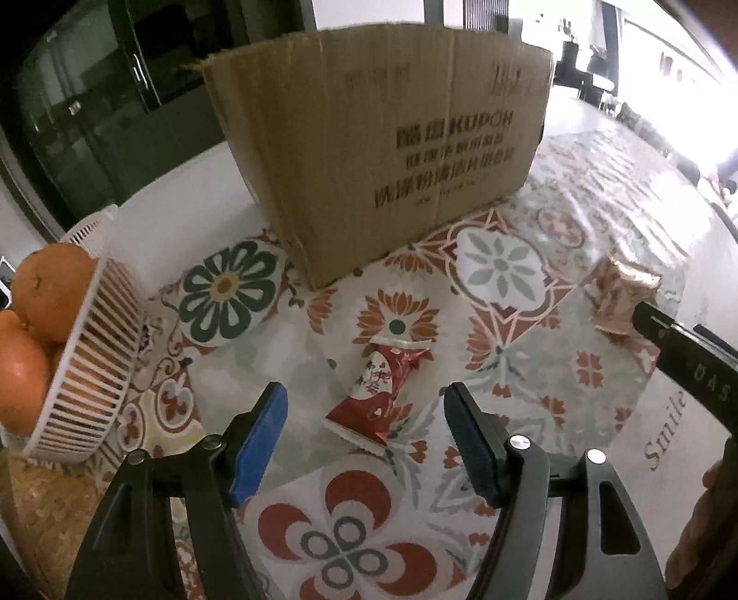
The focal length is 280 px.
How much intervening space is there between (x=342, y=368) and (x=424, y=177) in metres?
0.125

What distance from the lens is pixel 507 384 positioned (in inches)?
5.77

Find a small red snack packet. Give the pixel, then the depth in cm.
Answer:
[378, 397], 13.4 cm

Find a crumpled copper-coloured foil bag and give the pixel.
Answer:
[621,296]

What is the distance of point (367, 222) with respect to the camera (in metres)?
0.162

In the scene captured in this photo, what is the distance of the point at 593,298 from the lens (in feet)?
0.551

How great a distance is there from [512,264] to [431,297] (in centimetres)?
7.2

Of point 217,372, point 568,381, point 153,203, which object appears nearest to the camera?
point 568,381

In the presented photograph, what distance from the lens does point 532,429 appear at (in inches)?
5.16

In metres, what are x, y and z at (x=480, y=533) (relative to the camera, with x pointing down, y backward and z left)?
(0.115, -0.106, -0.060)

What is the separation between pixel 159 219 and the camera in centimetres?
27.5

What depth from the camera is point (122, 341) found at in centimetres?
15.6

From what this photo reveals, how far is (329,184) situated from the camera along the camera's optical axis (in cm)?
12.7

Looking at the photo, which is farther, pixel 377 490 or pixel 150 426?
pixel 150 426

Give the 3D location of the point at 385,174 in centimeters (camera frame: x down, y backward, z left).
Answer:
(-7.5, -13.9, -1.1)

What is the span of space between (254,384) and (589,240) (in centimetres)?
30.1

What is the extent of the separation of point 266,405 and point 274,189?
0.301 ft

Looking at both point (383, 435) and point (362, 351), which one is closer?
point (383, 435)

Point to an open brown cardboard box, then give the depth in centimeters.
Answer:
[383, 153], 12.7 centimeters

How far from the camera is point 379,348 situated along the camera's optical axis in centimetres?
14.8
